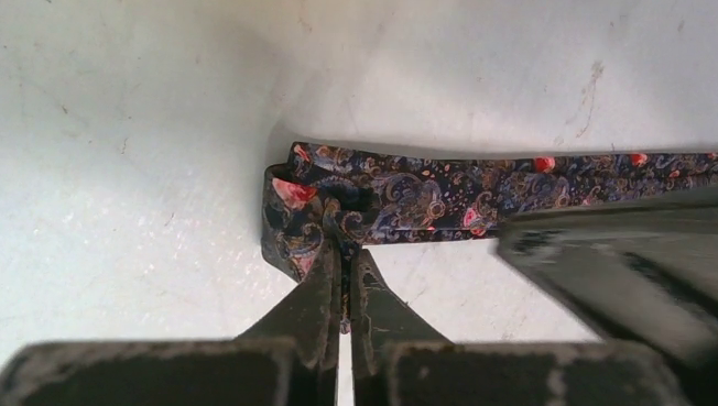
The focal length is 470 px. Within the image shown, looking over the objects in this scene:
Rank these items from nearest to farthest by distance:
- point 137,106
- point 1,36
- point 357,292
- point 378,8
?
point 357,292
point 1,36
point 137,106
point 378,8

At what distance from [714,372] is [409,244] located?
128 millimetres

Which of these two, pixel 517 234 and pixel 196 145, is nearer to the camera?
pixel 517 234

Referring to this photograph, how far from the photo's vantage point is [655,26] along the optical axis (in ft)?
0.859

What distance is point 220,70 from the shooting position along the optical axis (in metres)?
0.158

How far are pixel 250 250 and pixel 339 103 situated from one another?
6.8 cm

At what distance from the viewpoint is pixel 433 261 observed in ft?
0.803

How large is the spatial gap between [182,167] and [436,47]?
11.2 centimetres

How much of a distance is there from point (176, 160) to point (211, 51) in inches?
1.52

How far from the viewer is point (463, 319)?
0.908 ft

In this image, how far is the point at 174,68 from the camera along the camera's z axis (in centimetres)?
15.1

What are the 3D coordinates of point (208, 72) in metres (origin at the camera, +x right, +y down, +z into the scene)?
(-0.050, -0.043, 0.156)

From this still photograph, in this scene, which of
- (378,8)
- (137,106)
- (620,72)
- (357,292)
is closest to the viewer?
(357,292)

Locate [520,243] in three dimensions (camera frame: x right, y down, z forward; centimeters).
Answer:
(4.9, 1.2, 14.3)

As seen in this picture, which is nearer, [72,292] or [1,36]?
[1,36]

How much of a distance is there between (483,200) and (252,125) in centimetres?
11.9

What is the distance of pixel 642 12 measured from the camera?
25.2 centimetres

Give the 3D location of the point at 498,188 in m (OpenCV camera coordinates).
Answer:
(0.068, -0.007, 0.233)

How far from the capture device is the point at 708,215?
124 mm

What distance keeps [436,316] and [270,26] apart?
0.176 metres

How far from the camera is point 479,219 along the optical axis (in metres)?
0.235

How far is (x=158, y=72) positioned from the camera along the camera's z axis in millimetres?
149

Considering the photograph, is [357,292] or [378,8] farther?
[378,8]
